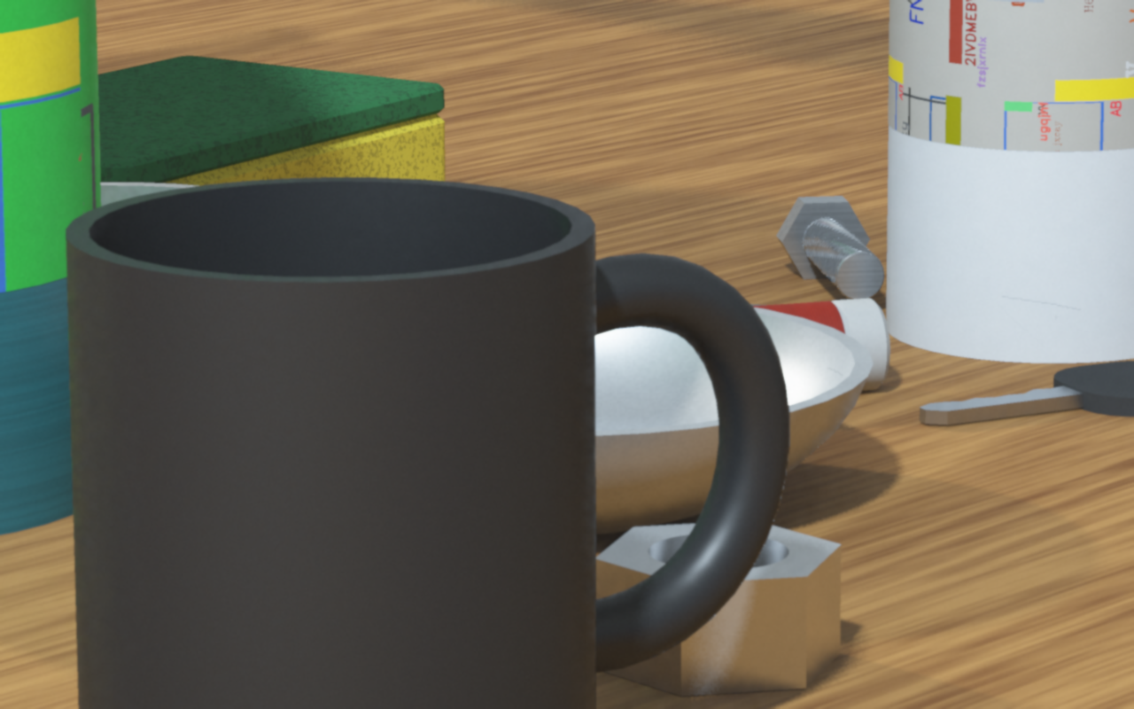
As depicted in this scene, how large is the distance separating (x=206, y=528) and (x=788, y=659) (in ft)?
0.41

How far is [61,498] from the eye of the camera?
795 millimetres

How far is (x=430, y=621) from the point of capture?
23.80 inches

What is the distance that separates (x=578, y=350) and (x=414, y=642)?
0.143 feet

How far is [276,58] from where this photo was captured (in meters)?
1.24

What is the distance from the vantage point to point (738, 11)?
131.7 centimetres

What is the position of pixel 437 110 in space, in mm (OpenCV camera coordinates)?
(-28, -52, 1032)

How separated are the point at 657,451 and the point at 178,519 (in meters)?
0.16

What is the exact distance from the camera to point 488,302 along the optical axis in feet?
1.97

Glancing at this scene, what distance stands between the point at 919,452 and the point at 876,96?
35.8 cm

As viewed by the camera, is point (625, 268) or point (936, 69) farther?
point (936, 69)

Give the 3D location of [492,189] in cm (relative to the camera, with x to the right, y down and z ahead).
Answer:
(-1.0, -2.2, 65.0)

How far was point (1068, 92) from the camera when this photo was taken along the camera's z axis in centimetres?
89.2

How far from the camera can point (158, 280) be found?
1.964 ft

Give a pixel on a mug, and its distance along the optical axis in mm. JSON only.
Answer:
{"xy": [379, 447], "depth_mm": 598}

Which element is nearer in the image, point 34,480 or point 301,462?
point 301,462

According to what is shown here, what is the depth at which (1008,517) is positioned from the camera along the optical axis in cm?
79.5

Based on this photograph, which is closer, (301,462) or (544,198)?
(301,462)
